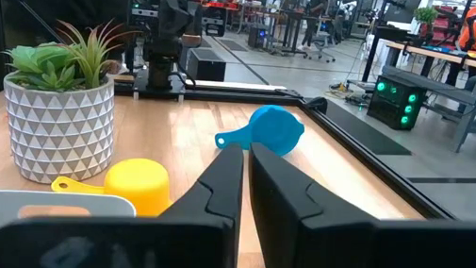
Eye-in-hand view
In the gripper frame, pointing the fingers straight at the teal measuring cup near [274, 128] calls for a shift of 8.3 cm right and 15.0 cm down.
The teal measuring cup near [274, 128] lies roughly 40.0 cm from the fingertips.
